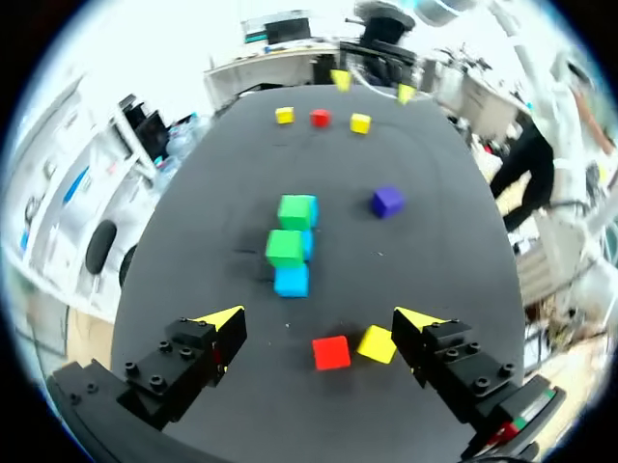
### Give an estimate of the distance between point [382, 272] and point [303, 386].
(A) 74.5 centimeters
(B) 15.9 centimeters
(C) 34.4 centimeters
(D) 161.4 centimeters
(B)

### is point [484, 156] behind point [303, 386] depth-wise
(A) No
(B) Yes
(B)

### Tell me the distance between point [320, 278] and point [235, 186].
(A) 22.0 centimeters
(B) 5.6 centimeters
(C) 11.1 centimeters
(A)

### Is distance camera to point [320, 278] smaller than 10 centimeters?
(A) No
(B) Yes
(A)

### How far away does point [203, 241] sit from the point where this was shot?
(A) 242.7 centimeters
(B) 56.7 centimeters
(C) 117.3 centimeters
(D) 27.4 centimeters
(D)

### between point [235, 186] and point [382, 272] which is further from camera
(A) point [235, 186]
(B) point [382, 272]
(A)

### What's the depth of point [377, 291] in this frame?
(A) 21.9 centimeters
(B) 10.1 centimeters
(A)

